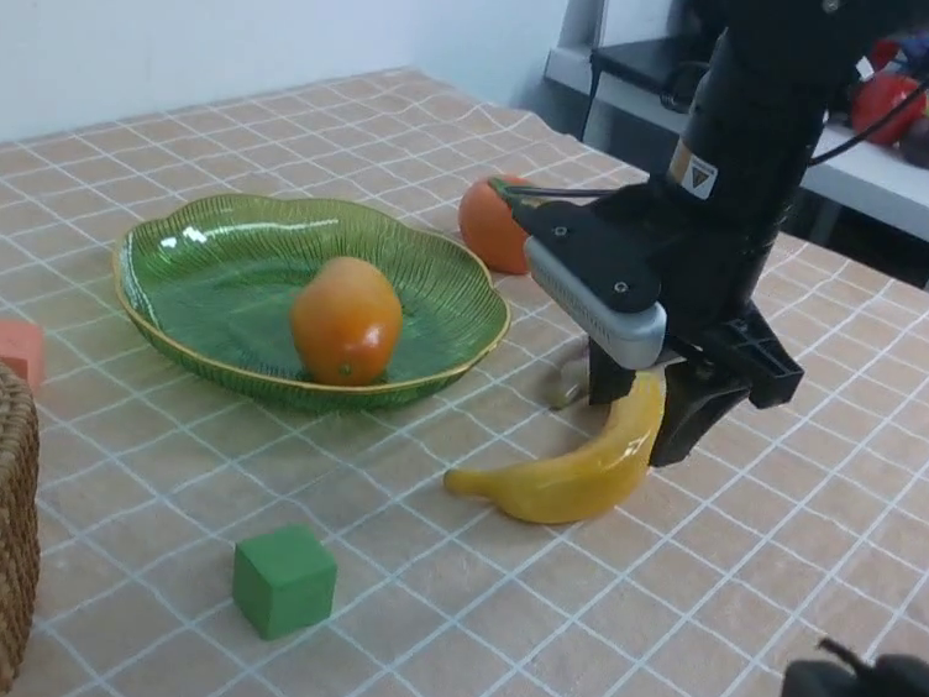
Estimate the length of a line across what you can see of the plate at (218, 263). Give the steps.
True size ≈ 25.3 cm
Opposite edges: (118, 293), (510, 317)
Apparent size = √((510 − 118)² + (317 − 293)²) = 393 px
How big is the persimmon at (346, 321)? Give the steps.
True size ≈ 6.8 cm
Opposite edges: (289, 321), (402, 321)
Apparent size = 402 − 289 = 113 px
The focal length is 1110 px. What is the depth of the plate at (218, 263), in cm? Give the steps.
Depth = focal length × true size ÷ apparent size = 1110 × 25.3 ÷ 393 = 71.5 cm
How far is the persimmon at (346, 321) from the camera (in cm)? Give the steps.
Depth = focal length × true size ÷ apparent size = 1110 × 6.8 ÷ 113 = 66.8 cm
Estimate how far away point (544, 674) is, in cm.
54.2
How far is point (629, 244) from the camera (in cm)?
50.2
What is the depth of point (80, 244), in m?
0.81
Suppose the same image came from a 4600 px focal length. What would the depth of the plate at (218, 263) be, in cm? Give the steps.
Depth = focal length × true size ÷ apparent size = 4600 × 25.3 ÷ 393 = 296.1 cm
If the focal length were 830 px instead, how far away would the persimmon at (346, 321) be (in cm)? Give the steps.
Depth = focal length × true size ÷ apparent size = 830 × 6.8 ÷ 113 = 49.9 cm
